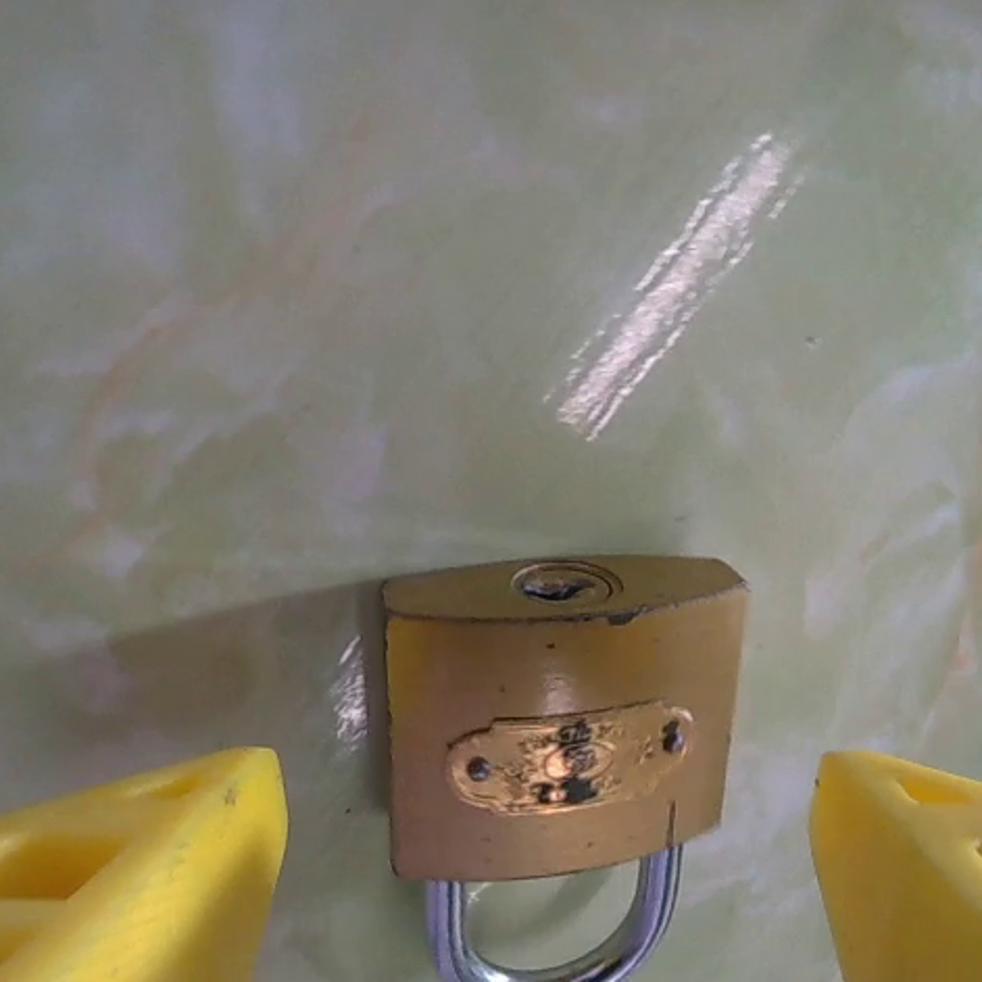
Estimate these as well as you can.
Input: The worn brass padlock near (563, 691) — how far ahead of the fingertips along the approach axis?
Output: 5 mm
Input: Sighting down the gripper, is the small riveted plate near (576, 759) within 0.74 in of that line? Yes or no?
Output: yes
